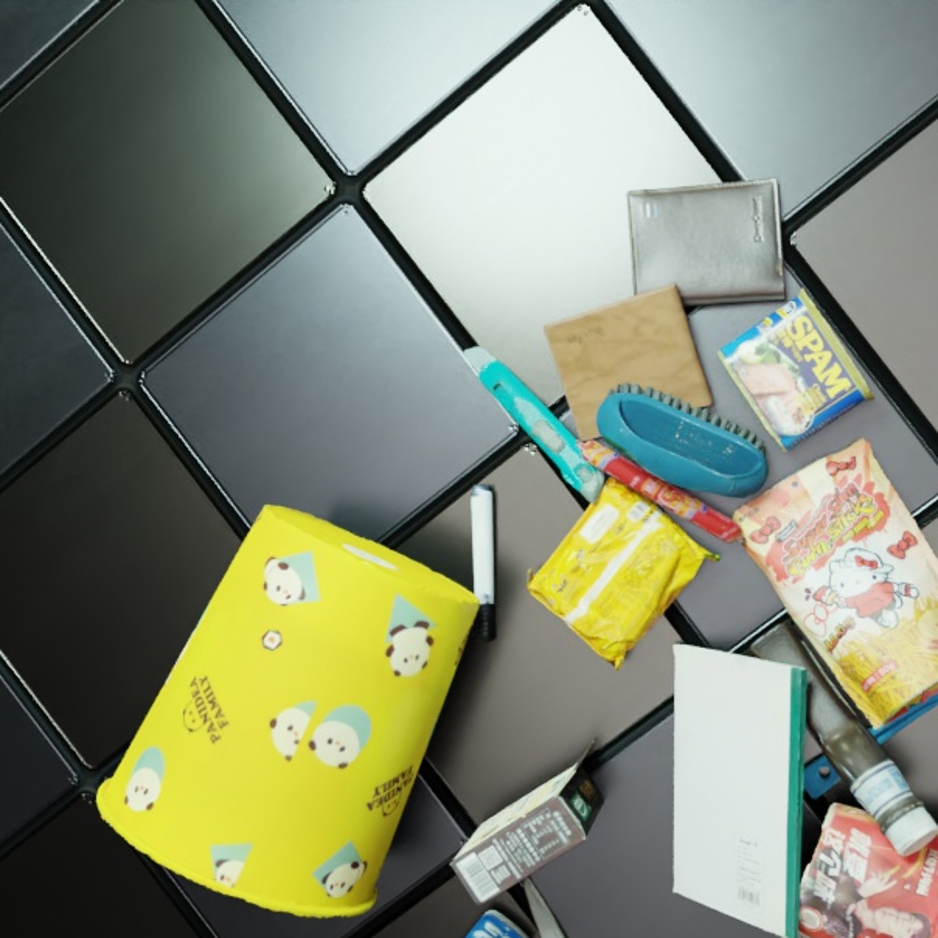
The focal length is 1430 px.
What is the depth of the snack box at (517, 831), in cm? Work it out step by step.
Opposite edges: (458, 878), (597, 787)
Physical span parallel to the image plane: about 13.3 cm
Span in pixels = sqrt((597 - 458)^2 + (878 - 787)^2) = 166 px
Depth = focal length * physical span / span in pixels = 1430 * 13.3 / 166 = 114.6 cm
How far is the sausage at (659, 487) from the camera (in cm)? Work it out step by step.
Opposite edges: (579, 443), (742, 539)
Physical span parallel to the image plane: about 14.9 cm
Span in pixels = sqrt((742 - 579)^2 + (539 - 443)^2) = 189 px
Depth = focal length * physical span / span in pixels = 1430 * 14.9 / 189 = 112.7 cm
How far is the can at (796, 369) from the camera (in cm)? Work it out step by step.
Opposite edges: (761, 320), (827, 423)
Physical span parallel to the image plane: about 9.6 cm
Span in pixels = sqrt((827 - 761)^2 + (423 - 320)^2) = 122 px
Depth = focal length * physical span / span in pixels = 1430 * 9.6 / 122 = 112.5 cm
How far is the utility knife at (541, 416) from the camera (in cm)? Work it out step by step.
Opposite edges: (473, 347), (599, 493)
Physical span parallel to the image plane: about 15.6 cm
Span in pixels = sqrt((599 - 473)^2 + (493 - 347)^2) = 193 px
Depth = focal length * physical span / span in pixels = 1430 * 15.6 / 193 = 115.6 cm
